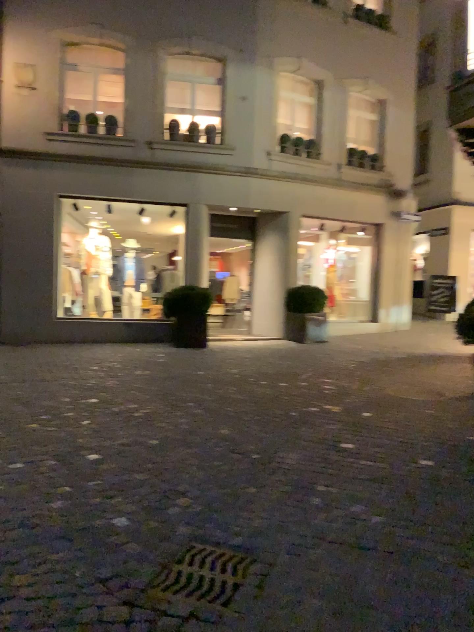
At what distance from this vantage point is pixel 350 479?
140 inches

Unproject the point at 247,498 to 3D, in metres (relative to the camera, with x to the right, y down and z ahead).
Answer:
(0.07, 1.17, 3.23)

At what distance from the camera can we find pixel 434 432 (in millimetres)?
4547

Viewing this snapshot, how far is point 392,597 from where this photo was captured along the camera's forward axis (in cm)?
223

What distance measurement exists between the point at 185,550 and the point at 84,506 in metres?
0.74

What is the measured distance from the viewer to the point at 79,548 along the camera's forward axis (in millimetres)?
2572

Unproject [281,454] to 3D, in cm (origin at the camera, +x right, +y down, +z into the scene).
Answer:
(35, 111, 400)

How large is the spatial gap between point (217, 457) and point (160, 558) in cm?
141

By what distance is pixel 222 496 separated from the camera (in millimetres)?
3262

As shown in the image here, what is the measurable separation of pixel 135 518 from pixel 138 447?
1.15m

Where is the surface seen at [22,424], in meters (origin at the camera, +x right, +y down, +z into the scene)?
(-1.77, 0.95, 4.32)

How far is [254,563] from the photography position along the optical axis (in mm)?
2518

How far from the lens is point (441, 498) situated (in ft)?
10.6

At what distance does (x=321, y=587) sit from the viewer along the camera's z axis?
2.31 meters

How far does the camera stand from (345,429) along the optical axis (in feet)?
15.1
